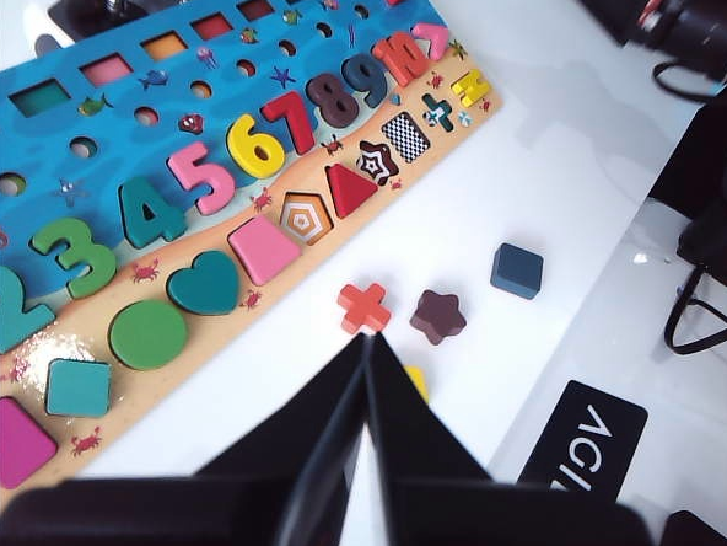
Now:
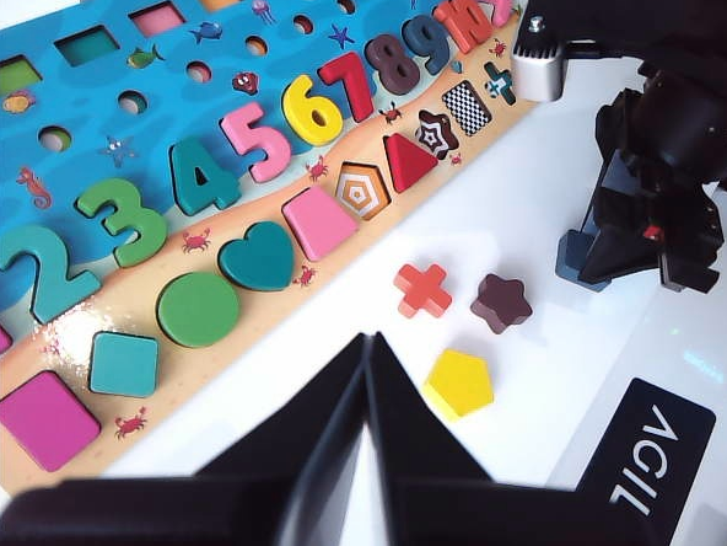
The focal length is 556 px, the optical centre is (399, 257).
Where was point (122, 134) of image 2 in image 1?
[73, 177]
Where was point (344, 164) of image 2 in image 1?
[287, 194]
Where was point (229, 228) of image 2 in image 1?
[176, 258]
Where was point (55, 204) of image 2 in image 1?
[11, 244]
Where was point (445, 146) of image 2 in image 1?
[385, 173]
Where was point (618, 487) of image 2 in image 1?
[554, 482]
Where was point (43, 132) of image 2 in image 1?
[0, 178]
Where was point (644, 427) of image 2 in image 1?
[579, 425]
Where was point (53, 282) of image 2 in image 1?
[10, 315]
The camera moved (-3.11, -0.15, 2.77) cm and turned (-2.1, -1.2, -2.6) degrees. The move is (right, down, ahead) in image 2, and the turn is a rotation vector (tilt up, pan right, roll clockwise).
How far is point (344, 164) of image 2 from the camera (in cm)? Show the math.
In image 1: (287, 194)
Lens distortion: small
Without the rotation = (287, 194) rotated by (2.1, 1.2, 2.6) degrees = (302, 169)
Parallax in x = 302 - 344 = -42 px
Pixels from centre = 302 - 399 = -97 px
Depth = (focal length * move right - pixels from centre * move ahead) / parallax = (556 * (-3.11) - (-97) * 2.77) / (-42) = (-1729.16 - (-268.69)) / (-42) = -1460.47 / (-42) = 34.8 cm
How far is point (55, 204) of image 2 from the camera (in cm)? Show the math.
In image 1: (11, 244)
Lens distortion: small
Without the rotation = (11, 244) rotated by (2.1, 1.2, 2.6) degrees = (29, 207)
Parallax in x = 29 - 55 = -26 px
Pixels from centre = 29 - 399 = -370 px
Depth = (focal length * move right - pixels from centre * move ahead) / parallax = (556 * (-3.11) - (-370) * 2.77) / (-26) = (-1729.16 - (-1024.9)) / (-26) = -704.26 / (-26) = 27.1 cm
